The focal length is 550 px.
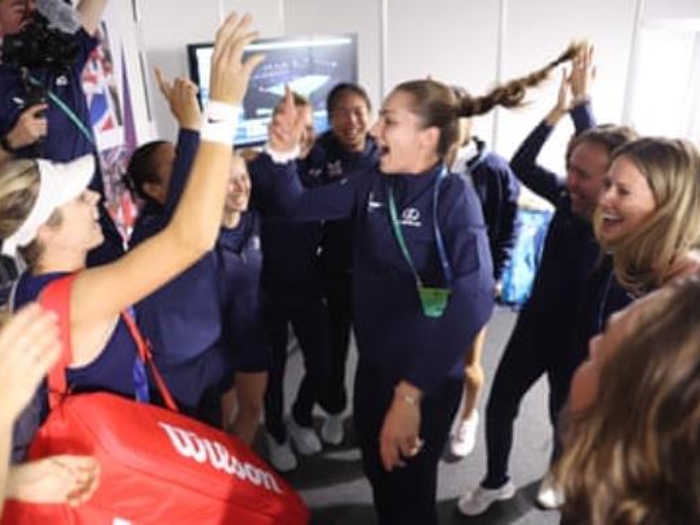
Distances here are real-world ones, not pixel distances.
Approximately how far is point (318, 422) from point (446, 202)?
1.74 m

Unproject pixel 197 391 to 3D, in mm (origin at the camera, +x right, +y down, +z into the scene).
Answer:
(-492, 414, 1765)

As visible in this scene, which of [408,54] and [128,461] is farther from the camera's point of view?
[408,54]

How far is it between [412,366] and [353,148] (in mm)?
1471

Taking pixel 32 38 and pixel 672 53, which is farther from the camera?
pixel 672 53

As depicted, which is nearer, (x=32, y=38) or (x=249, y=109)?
(x=32, y=38)

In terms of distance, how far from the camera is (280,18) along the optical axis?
4.61 meters

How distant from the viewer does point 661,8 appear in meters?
3.93

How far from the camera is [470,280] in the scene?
4.78 ft

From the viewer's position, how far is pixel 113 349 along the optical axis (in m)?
1.18

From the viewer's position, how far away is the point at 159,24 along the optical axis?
11.1ft

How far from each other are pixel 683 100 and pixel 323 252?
11.8 feet

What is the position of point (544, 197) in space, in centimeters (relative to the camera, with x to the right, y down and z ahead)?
(76, -26, 219)

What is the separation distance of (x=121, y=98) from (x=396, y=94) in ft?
6.53

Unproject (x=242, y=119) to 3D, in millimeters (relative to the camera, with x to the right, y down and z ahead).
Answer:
(-763, -1021, 3910)

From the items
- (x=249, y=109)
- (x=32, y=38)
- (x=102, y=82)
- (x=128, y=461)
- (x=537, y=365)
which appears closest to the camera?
(x=128, y=461)

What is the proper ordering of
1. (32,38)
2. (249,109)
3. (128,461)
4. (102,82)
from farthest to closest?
(249,109) > (102,82) > (32,38) > (128,461)

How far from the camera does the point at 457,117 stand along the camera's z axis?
163 cm

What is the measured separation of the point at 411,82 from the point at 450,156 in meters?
0.32

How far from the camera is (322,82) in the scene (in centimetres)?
432

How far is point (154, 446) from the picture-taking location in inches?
39.7

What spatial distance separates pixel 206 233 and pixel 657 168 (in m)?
1.16

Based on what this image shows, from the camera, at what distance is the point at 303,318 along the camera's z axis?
8.19 feet
